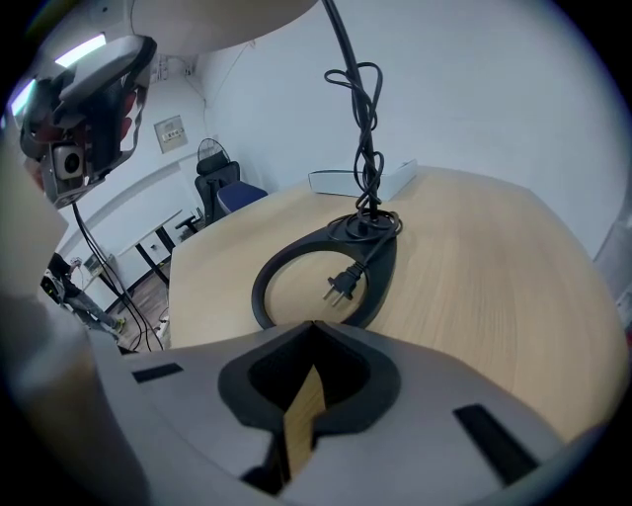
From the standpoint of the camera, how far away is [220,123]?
1.574m

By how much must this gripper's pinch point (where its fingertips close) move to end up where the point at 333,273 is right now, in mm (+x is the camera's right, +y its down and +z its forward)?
(26, -25, 67)

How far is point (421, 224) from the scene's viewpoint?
0.712 feet

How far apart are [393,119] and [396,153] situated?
179mm

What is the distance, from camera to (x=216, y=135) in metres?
1.852

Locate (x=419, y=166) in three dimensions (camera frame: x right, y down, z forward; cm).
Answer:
(49.1, -39.9, 58.2)

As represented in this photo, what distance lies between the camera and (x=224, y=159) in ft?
3.912

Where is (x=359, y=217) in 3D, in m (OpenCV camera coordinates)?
(0.056, -0.041, 0.188)

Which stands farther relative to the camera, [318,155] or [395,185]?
[318,155]

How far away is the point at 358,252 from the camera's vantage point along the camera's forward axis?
16.5 centimetres

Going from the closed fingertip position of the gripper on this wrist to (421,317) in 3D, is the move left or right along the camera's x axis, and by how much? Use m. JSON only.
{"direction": "right", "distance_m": 0.099}

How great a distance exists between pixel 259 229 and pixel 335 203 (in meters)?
0.191

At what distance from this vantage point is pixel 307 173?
117.2 cm

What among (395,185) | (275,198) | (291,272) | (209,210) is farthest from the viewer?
(209,210)

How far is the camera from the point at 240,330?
13.5 centimetres

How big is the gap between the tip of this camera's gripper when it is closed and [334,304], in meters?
0.042

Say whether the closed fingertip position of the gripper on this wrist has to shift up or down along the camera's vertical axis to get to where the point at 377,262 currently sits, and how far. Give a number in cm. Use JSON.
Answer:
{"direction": "up", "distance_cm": 3.9}

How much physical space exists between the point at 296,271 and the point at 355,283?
0.255 feet

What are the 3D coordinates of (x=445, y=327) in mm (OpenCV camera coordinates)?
(109, 66, 95)

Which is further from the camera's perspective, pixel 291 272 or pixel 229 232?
pixel 229 232

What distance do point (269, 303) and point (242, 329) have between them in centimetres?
4.0

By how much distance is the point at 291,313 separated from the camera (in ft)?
0.463

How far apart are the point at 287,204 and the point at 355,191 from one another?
196 millimetres

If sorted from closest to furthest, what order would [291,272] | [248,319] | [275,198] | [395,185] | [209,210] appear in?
[248,319] < [291,272] < [395,185] < [275,198] < [209,210]

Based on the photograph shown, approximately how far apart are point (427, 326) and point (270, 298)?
15.8 centimetres

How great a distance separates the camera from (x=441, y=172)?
0.466m

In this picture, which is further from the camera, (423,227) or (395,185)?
(395,185)
